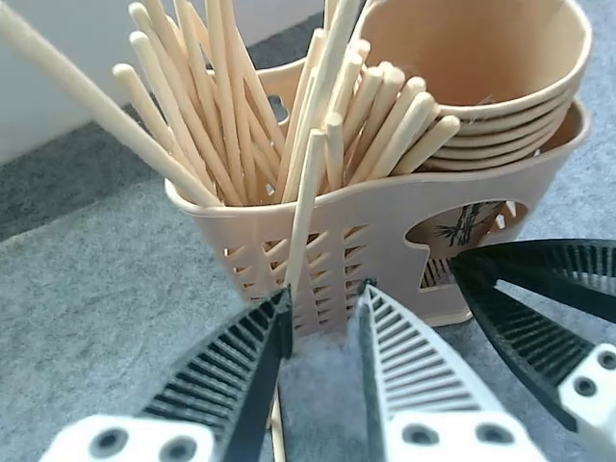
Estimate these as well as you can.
Going by depth from the camera, is the spot at pixel (531,26) the nearer one relative to the spot at pixel (454,449)? Return a boolean.
false
Going by depth from the camera, is the spot at pixel (393,329) the nearer one relative to the spot at pixel (27,423)? Return a boolean.
true
Going by depth from the camera, is the spot at pixel (595,121) the nearer one relative to the spot at pixel (515,87)? Return a boolean.
false
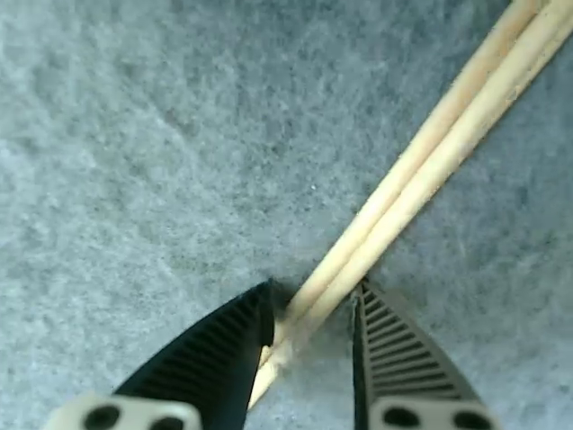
Going by depth from the camera, is the spot at pixel (73,370) the nearer one relative to the spot at pixel (187,161)? Return a boolean.
false
Going by depth from the camera, is the spot at pixel (159,246) the nearer one relative to the spot at pixel (54,21)? Return a boolean.
false
Going by depth from the camera, is the spot at pixel (299,376) the nearer one relative to the spot at pixel (461,151)? Return a boolean.
false
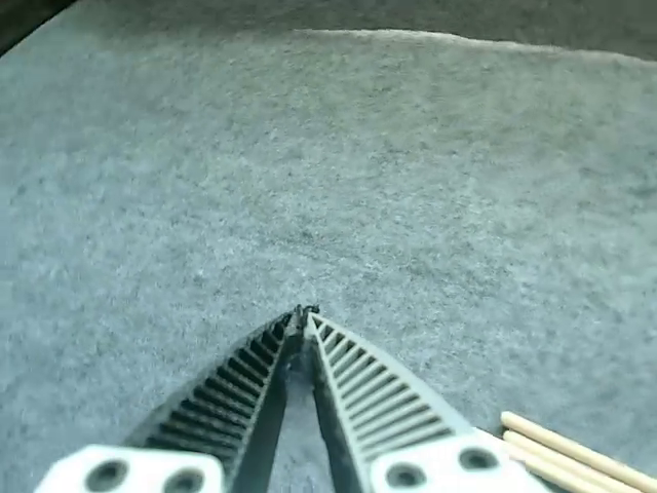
Going by depth from the camera, is the spot at pixel (578,265) the nearer one relative to the spot at pixel (595,58)? Return a boolean.
true
Going by depth from the camera, is the spot at pixel (344,324) the nearer one relative to the spot at pixel (627,402)? Return a boolean.
false
Going by depth from the camera, is the spot at pixel (473,391) the nearer one relative to the spot at pixel (9,295)? Return a boolean.
true
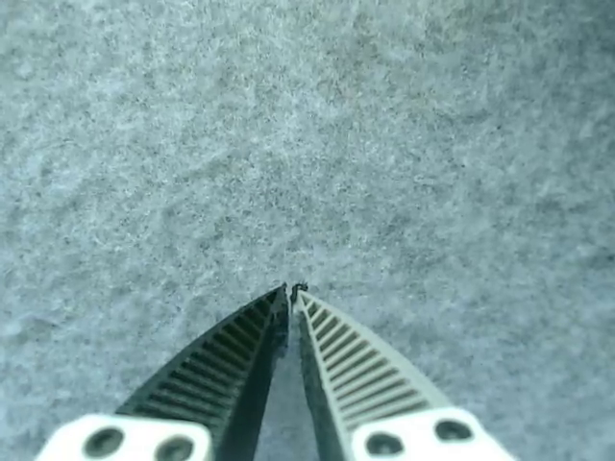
Going by depth from the camera, is the spot at pixel (578,303) the nearer one relative to the spot at pixel (133,29)? Return a boolean.
true
Going by depth from the camera, is the spot at pixel (431,377) the nearer one relative to the spot at pixel (166,381)? Return a boolean.
false
Going by depth from the camera, is the spot at pixel (328,329) the nearer one relative to the spot at pixel (223,160)? Return a boolean.
true
